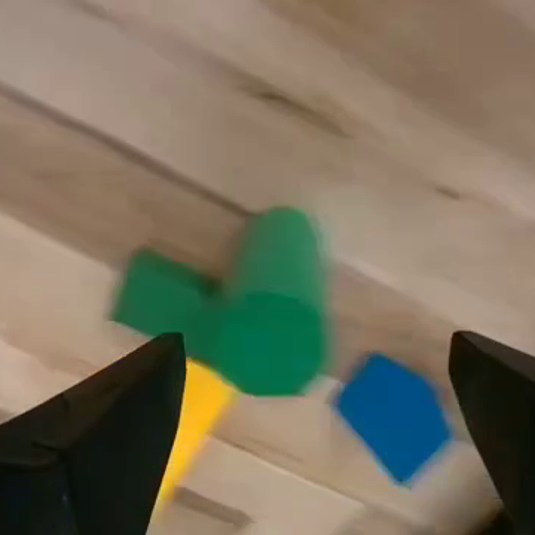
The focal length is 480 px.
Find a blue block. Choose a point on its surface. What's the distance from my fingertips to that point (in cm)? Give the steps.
Where the fingertips would meet: pixel (325, 351), depth ≈ 10.9 cm
Blue block: pixel (385, 403), depth ≈ 17.9 cm
Ahead = object depth - fingertip depth = 17.9 - 10.9 = 7.0 cm
Right of the fingertips ≈ 2.9 cm
Down from the fingertips ≈ 3.1 cm
Distance = sqrt(ahead^2 + right^2 + down^2) = sqrt(7.0^2 + 2.9^2 + 3.1^2) = 8.2 cm
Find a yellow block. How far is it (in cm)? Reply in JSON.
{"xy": [207, 391], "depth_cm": 18.0}
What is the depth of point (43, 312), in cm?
18.5
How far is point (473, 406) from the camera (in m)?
0.096
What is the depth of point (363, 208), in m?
0.157
